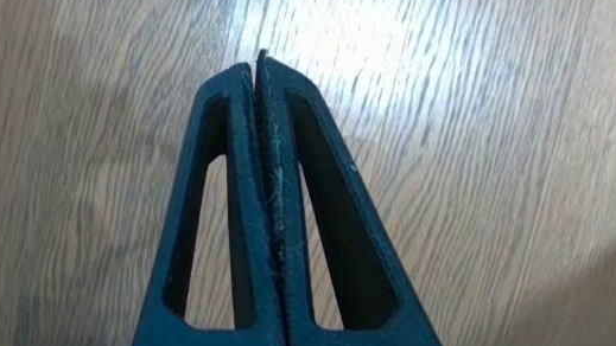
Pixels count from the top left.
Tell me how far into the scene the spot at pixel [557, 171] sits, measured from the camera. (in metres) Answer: Approximately 0.58 metres.
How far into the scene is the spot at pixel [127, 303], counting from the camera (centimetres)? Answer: 57 centimetres or so.
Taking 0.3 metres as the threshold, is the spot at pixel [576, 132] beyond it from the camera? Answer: yep
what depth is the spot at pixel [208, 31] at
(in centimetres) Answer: It's roughly 55 centimetres from the lens.
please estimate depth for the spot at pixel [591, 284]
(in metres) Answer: Estimated at 0.60 metres.
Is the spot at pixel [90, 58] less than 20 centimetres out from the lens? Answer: nope
